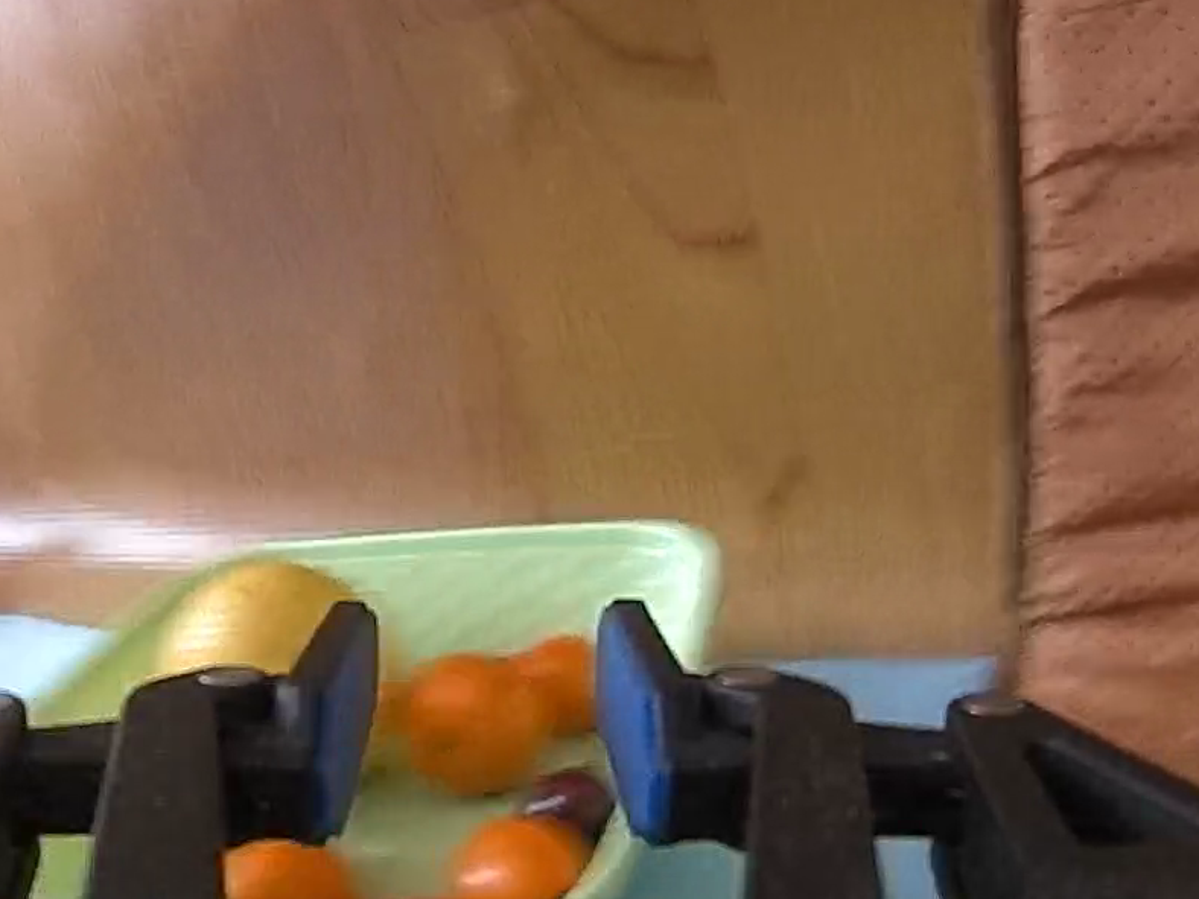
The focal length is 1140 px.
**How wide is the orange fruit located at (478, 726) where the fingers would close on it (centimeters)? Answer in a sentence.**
The estimated width of the orange fruit located at (478, 726) is 3.7cm.

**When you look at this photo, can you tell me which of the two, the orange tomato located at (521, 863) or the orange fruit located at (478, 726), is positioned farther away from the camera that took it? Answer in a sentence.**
Out of the orange tomato located at (521, 863) and the orange fruit located at (478, 726), the one further from the camera is the orange fruit.

